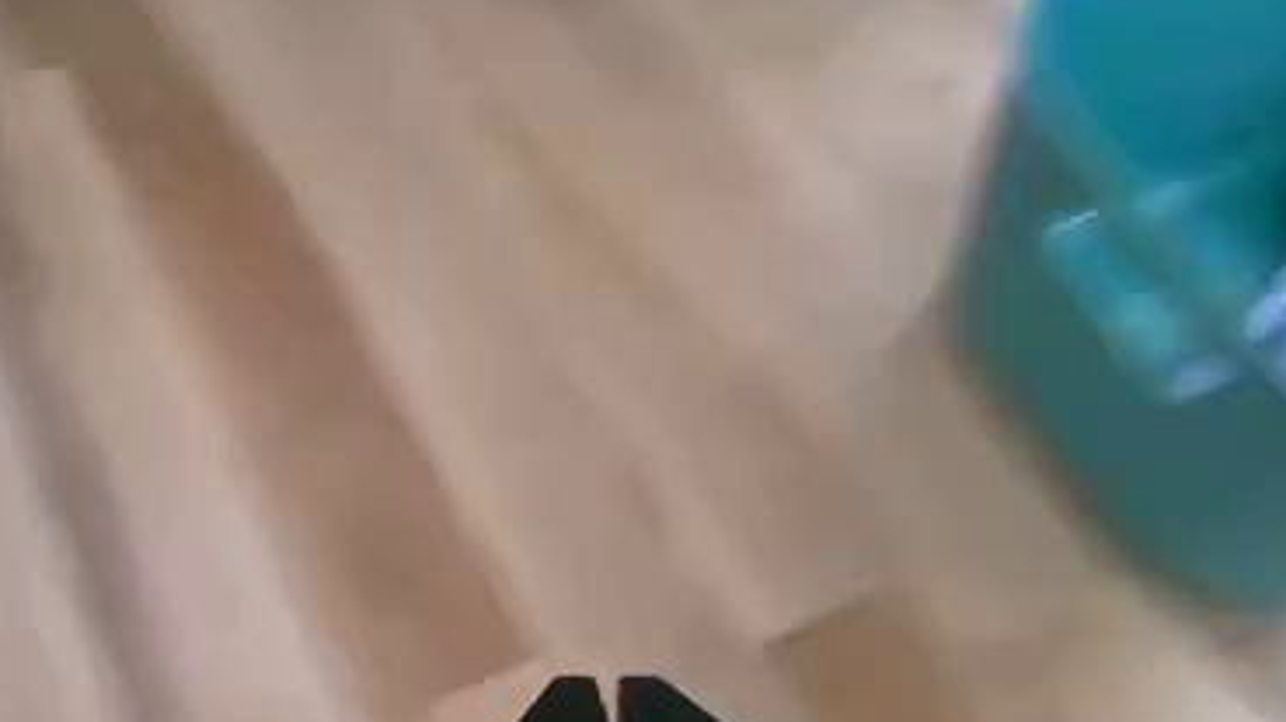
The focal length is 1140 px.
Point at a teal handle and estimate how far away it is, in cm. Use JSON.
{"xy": [1176, 361], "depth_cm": 21.6}
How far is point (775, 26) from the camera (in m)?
0.352
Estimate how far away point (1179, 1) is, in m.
0.263
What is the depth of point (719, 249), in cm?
30.6
